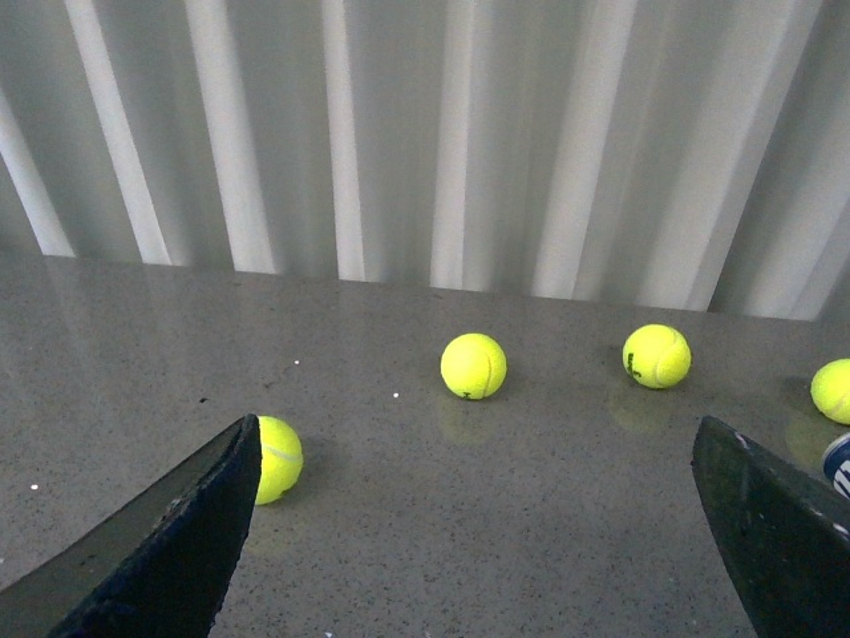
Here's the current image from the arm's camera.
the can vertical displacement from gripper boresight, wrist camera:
8.8 in down
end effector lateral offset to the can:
12.3 in right
